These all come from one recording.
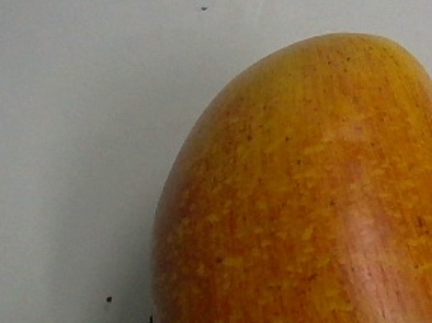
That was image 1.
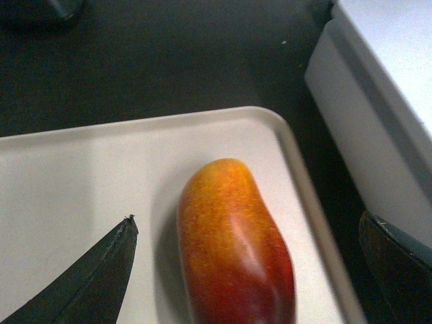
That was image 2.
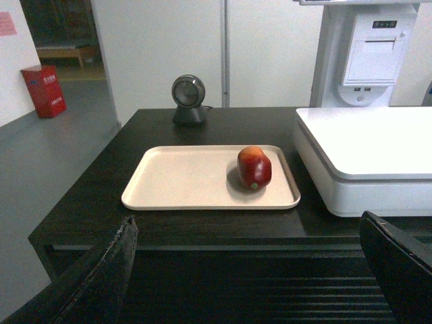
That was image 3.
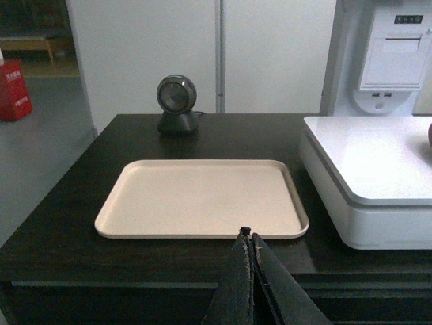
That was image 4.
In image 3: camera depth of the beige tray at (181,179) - 0.522 metres.
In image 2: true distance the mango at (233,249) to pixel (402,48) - 0.158 metres.
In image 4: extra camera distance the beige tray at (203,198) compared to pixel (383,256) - 0.130 metres.
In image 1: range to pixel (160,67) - 0.145 metres.
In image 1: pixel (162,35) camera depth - 0.149 metres.
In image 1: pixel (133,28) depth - 0.149 metres.
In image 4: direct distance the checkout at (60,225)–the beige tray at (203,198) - 0.216 metres.
